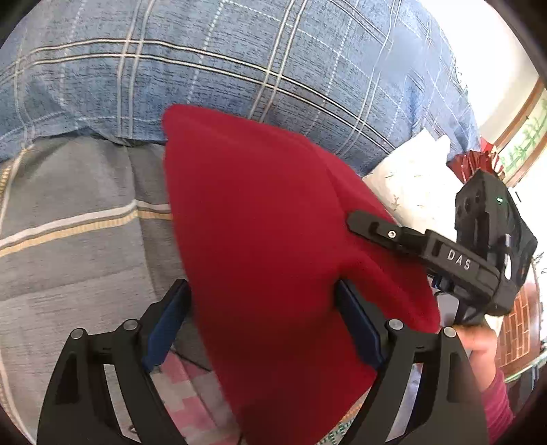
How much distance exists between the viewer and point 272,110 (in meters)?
0.22

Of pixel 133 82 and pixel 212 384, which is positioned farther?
pixel 133 82

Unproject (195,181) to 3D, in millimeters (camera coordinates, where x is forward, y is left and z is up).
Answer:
(130, 44, 28)

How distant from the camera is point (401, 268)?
13.3 cm

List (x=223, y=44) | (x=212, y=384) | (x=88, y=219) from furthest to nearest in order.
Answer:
(x=223, y=44) → (x=88, y=219) → (x=212, y=384)

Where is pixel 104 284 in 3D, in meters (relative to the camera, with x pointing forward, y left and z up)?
(0.101, 0.100, -0.038)

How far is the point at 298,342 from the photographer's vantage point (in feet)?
0.35

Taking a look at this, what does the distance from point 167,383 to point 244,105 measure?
0.25 metres

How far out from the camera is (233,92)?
0.19 metres

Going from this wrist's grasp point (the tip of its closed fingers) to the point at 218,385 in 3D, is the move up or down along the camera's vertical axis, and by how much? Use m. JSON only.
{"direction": "down", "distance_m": 0.061}

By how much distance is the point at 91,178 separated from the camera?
0.13 m

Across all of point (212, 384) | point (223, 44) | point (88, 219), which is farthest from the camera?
point (223, 44)

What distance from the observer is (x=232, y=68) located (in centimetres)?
16.8

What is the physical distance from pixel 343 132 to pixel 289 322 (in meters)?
0.27

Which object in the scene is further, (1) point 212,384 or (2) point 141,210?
(2) point 141,210

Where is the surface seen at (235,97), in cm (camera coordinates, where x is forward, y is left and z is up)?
(19.2, 3.0, 13.3)

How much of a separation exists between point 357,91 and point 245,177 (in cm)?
23.3

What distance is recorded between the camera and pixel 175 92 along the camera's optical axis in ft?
0.54

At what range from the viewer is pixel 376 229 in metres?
0.14

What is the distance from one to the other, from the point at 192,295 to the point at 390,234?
137 millimetres

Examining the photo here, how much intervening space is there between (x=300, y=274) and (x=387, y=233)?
71mm

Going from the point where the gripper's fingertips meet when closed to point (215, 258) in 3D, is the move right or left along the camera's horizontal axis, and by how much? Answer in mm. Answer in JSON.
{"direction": "left", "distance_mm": 27}

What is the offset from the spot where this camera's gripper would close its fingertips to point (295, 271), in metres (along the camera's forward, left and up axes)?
(-0.011, -0.019, 0.007)

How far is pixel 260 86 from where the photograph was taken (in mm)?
190

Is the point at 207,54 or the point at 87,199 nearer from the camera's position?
the point at 87,199

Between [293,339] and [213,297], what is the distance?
5.2 cm

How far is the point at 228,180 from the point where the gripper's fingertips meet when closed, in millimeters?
66
